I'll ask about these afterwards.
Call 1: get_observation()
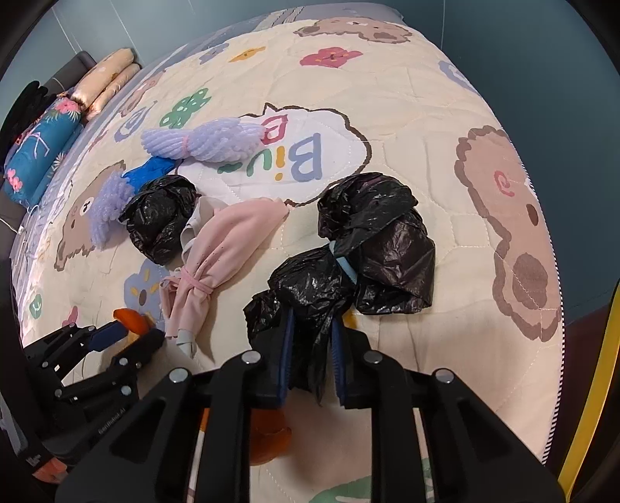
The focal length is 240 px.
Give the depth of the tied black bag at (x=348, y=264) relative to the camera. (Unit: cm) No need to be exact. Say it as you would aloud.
eleven centimetres
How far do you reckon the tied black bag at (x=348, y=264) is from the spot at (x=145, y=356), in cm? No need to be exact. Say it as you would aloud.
sixteen centimetres
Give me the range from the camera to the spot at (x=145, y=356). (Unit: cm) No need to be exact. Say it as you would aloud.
thirteen centimetres
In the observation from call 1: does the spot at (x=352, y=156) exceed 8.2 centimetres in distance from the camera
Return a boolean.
true
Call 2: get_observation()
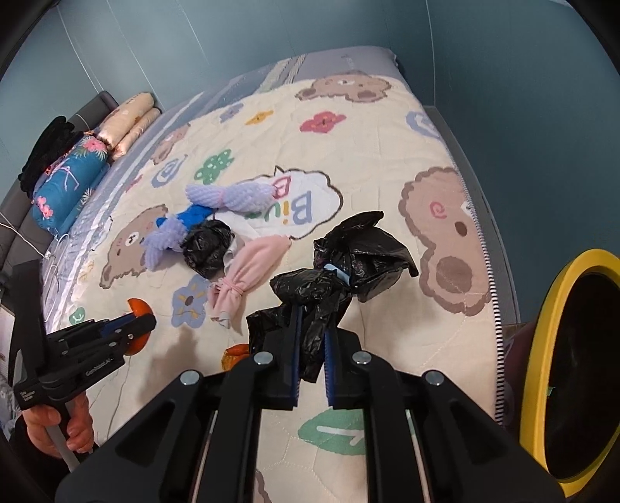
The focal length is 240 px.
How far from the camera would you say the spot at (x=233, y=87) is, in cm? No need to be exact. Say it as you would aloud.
one hundred four centimetres
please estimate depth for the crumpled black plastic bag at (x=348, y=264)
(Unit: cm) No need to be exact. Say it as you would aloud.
thirteen centimetres
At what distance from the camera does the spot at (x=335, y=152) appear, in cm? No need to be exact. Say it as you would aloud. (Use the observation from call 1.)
seventeen centimetres
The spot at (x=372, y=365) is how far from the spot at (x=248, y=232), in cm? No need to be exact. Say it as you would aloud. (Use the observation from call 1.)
eleven centimetres
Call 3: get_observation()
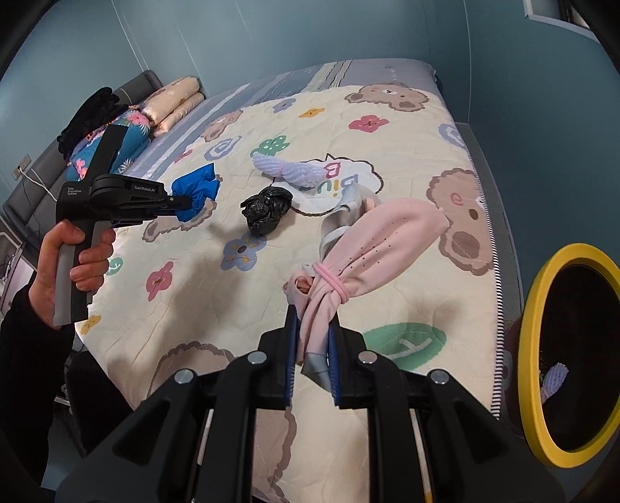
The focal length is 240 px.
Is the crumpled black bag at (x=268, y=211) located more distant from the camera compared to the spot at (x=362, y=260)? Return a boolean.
true
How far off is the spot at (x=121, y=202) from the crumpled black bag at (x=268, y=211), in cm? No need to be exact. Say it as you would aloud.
twenty centimetres
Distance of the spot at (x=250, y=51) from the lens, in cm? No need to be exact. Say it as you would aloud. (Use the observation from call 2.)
one hundred eleven centimetres
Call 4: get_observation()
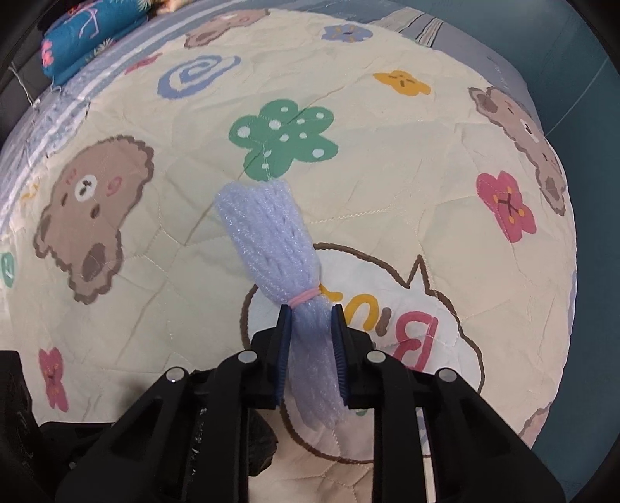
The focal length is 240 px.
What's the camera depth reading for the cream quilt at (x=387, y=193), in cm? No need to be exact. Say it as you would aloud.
seventeen centimetres
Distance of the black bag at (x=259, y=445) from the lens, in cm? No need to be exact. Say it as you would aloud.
nine centimetres
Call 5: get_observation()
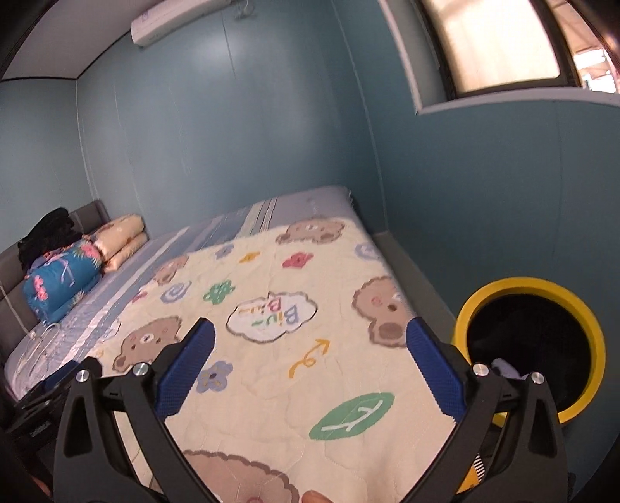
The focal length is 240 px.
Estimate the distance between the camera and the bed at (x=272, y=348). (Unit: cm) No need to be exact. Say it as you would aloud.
thirty-eight centimetres
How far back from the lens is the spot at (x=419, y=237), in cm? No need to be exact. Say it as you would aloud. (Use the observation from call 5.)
one hundred nineteen centimetres
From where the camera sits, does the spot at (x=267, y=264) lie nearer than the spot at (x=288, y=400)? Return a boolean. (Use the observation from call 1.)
false
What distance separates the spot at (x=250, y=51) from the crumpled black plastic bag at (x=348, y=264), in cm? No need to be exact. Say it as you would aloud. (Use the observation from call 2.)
one hundred sixty-nine centimetres
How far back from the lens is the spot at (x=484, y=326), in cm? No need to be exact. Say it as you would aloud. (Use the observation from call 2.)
sixteen centimetres
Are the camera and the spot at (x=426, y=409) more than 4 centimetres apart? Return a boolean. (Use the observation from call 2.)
true
